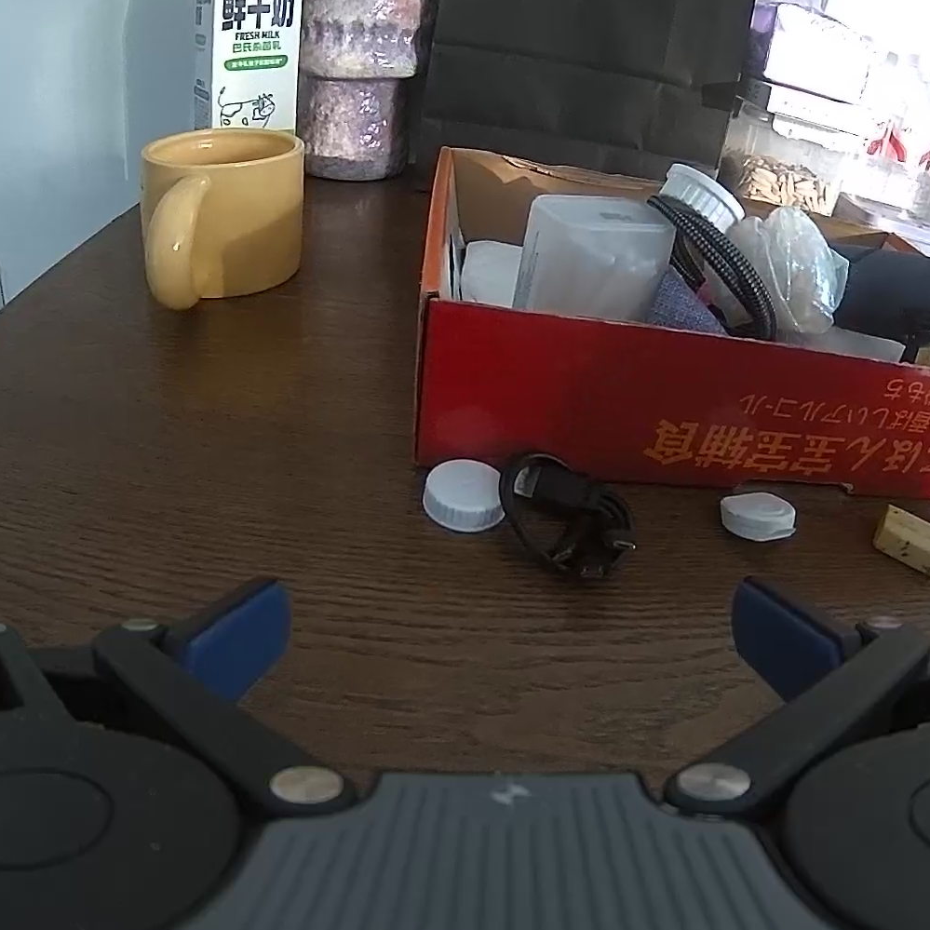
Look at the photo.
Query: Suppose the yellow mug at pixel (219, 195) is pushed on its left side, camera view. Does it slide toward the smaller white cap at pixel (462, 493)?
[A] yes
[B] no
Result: A
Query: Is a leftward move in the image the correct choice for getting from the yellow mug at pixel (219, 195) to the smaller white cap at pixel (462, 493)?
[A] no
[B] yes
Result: A
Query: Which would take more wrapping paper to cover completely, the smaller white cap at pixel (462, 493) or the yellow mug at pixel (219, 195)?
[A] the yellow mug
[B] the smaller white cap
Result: A
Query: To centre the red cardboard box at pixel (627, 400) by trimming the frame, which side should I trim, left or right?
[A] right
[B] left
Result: B
